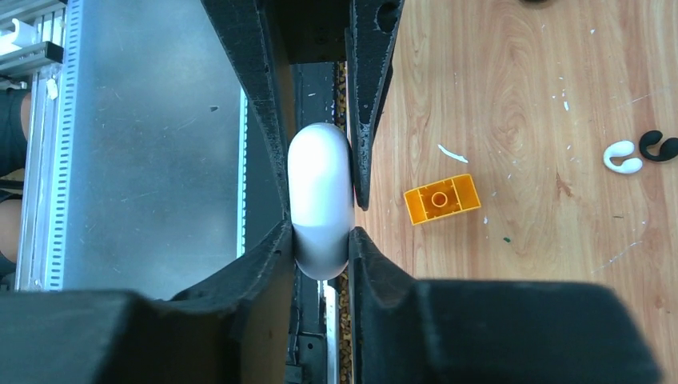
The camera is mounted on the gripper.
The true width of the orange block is 3.0 centimetres.
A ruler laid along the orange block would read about 6.2 centimetres.
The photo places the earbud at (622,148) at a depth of 28.0 centimetres.
